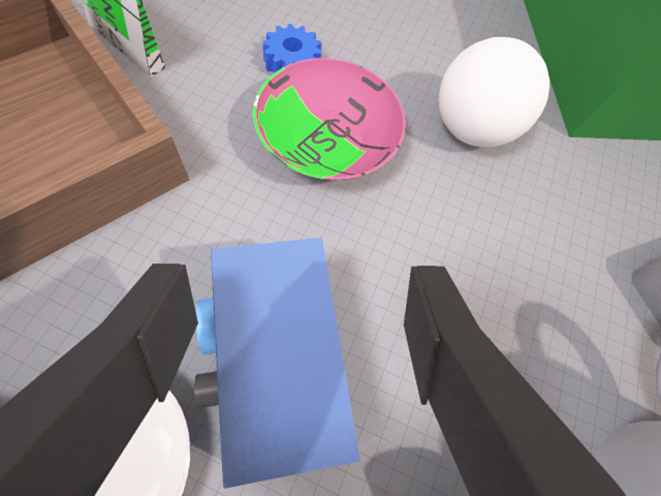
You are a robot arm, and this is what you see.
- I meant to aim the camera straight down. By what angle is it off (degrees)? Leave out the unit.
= 24
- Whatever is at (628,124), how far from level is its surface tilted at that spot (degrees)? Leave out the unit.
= 90
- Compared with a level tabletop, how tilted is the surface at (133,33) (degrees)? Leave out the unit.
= 79
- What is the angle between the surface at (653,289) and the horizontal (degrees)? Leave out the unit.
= 90
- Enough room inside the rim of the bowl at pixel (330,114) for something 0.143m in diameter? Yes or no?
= no
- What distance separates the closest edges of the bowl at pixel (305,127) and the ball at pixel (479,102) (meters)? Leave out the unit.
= 0.022
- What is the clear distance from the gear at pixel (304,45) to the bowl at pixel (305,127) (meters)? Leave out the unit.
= 0.009
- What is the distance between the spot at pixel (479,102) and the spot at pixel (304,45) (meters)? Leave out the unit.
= 0.112
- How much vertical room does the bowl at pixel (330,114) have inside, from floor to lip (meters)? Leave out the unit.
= 0.018
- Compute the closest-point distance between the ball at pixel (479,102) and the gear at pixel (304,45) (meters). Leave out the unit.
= 0.075
